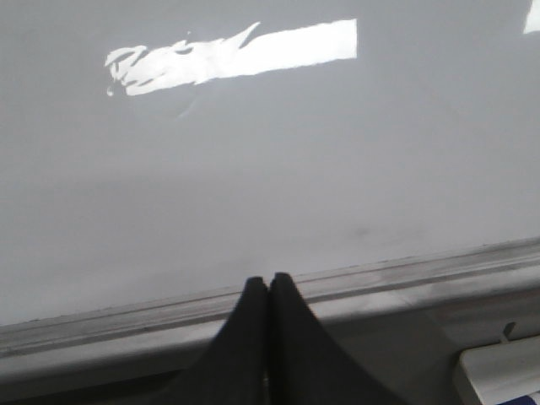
(1) Find out if the spot at pixel column 494, row 141 is farther than 460 mm from the camera
True or false?
Solution: False
(2) Please tell me the depth of the spot at pixel column 303, row 76 as seen from the camera. (in mm) Leave out the unit.
Solution: 184
(3) how about the spot at pixel column 380, row 174, is it farther than 90 mm from the camera
True or false?
Solution: True
(4) Q: distance between the spot at pixel column 66, row 89 and the spot at pixel column 183, row 327, in mm? Leave out the unit.
Solution: 109
(5) If I'm looking through this camera, how far away is the spot at pixel column 116, row 137, in mm? Leave out the unit.
Solution: 173
